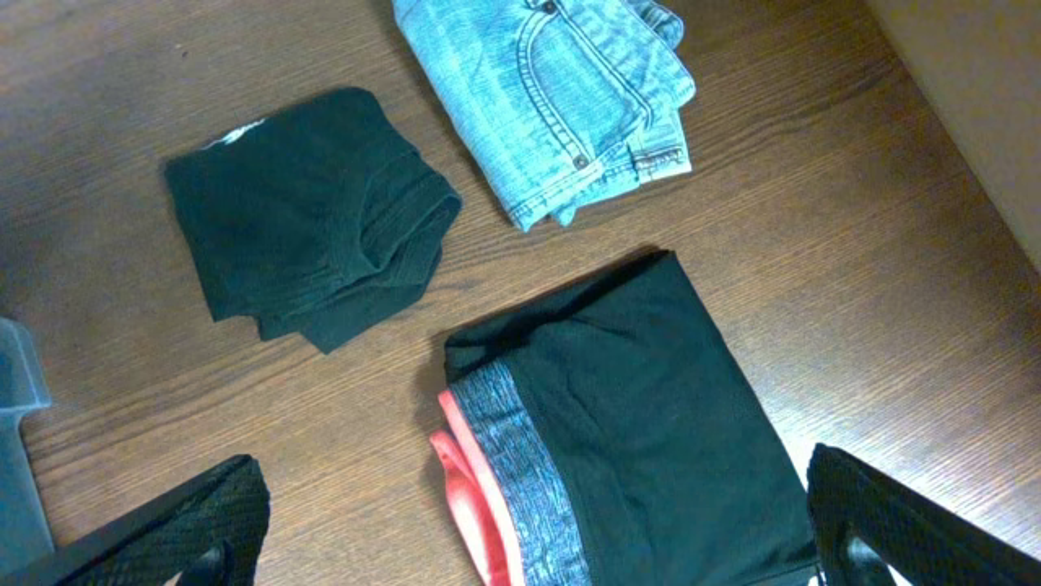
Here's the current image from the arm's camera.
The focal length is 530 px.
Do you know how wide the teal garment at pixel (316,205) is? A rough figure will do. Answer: approx. 16 cm
